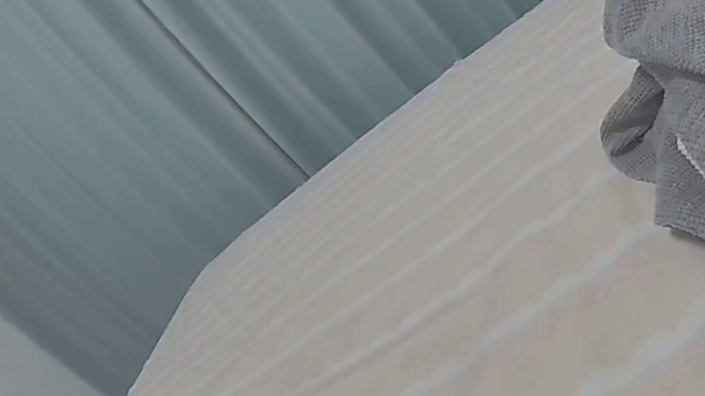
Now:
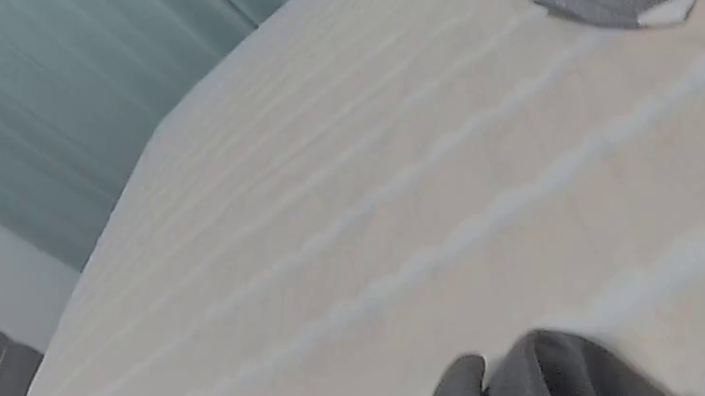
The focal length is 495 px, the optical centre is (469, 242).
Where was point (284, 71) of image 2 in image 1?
[337, 245]
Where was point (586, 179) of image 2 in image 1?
out of view
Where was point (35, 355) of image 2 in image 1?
out of view
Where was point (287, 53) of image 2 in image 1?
[340, 221]
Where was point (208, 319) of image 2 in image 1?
out of view
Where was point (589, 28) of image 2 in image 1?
out of view
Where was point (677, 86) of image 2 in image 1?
out of view
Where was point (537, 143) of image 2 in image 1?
out of view
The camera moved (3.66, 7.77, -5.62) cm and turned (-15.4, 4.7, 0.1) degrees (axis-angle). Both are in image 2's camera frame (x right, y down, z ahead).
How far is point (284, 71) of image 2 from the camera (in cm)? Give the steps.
In image 1: (337, 245)
Lens distortion: too large to triangulate
Depth ≈ 64.6 cm
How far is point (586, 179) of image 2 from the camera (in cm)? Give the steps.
In image 1: out of view, so can't triangulate
Depth ≈ 21.7 cm
